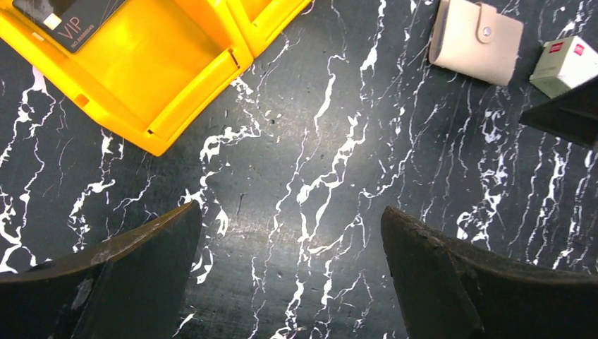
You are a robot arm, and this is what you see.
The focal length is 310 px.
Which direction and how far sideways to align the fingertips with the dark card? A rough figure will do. 19 centimetres left
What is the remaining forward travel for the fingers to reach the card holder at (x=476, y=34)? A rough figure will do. 25 centimetres
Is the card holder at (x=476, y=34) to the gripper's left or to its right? right
